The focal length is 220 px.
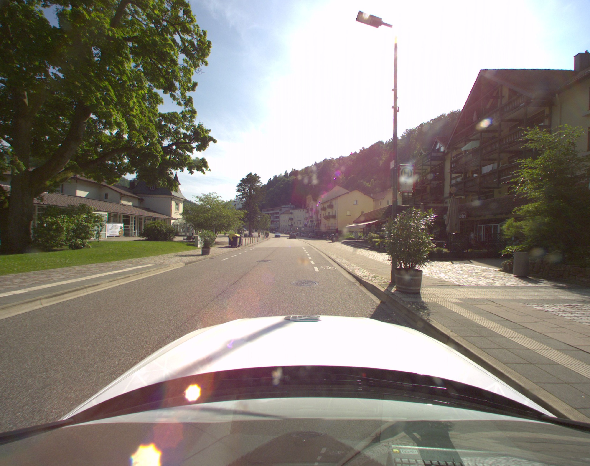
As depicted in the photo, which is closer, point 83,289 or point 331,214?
point 83,289

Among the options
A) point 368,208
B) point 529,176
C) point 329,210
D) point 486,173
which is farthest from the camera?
point 329,210

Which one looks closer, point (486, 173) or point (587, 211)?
point (587, 211)

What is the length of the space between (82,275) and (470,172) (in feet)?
109

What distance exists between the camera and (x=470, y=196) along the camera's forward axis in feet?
82.9

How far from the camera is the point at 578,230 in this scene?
287 inches

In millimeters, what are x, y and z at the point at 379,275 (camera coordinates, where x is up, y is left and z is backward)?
(-1473, -2757, -7586)

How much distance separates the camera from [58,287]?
5.55m

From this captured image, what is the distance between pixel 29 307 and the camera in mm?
4512

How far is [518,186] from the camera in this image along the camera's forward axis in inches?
333

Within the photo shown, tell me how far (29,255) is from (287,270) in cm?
1134

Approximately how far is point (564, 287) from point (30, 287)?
13.6 meters

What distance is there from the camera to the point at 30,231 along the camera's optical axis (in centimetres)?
1158

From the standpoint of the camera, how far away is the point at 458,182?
79.6 feet

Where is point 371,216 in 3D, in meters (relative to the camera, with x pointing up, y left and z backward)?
(1.92, -9.37, -28.48)

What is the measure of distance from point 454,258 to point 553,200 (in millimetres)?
5689

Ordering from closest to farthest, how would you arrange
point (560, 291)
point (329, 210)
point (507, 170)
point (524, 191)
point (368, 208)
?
point (560, 291) → point (524, 191) → point (507, 170) → point (368, 208) → point (329, 210)

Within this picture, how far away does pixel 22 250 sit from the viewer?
11100mm

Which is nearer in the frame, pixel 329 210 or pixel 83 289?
pixel 83 289

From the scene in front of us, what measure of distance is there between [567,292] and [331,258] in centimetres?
902

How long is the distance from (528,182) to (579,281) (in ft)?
11.8

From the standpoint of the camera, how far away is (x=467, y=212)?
2025cm

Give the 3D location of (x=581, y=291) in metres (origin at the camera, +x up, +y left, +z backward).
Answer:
(-1.43, -6.80, -5.31)
